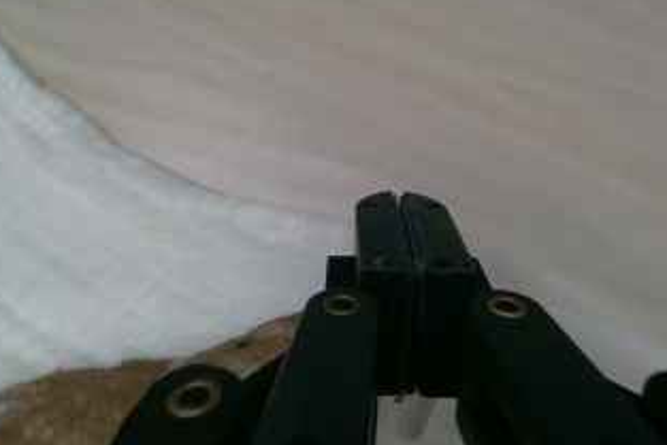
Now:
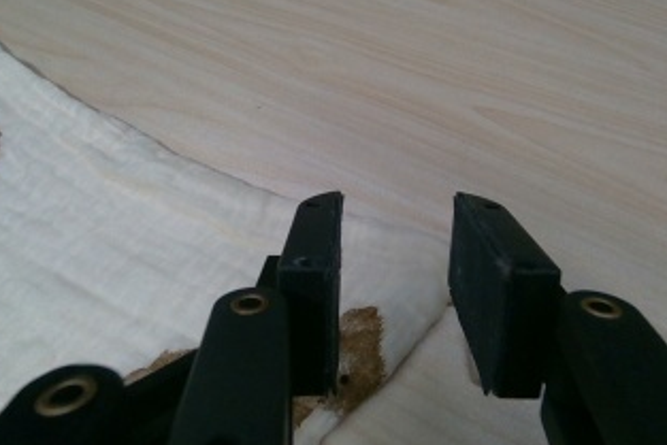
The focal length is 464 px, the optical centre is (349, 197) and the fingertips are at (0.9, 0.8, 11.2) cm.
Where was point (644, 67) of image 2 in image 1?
out of view
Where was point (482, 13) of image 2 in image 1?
out of view
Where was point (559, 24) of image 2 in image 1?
[583, 5]
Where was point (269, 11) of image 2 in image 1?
out of view
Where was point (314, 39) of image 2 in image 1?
[330, 8]
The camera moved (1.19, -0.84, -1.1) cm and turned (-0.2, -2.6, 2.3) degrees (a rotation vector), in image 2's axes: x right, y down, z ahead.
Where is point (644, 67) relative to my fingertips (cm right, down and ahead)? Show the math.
Match in image 1: out of view, so can't triangulate
Depth by eye ~ 19.0 cm
Right of the camera = (x - centre x) * depth / focal length = (644 - 349) * 19.0 / 464 = 12.1 cm
Down from the camera = (y - centre y) * depth / focal length = (67 - 197) * 19.0 / 464 = -5.3 cm
From the fingertips = (right, down, depth) - fingertips = (12.1, -5.3, 19.0) - (0.9, 0.8, 11.2) = (11.2, -6.1, 7.8) cm
Would closing now pinch that exact spot? no
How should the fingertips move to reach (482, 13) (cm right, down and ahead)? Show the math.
Match in image 1: out of view, so can't triangulate
Depth by eye ~ 21.2 cm
Right of the camera = (x - centre x) * depth / focal length = (482 - 349) * 21.2 / 464 = 6.1 cm
Down from the camera = (y - centre y) * depth / focal length = (13 - 197) * 21.2 / 464 = -8.4 cm
From the fingertips = (right, down, depth) - fingertips = (6.1, -8.4, 21.2) - (0.9, 0.8, 11.2) = (5.2, -9.2, 10.0) cm
Would closing now pinch that exact spot? no
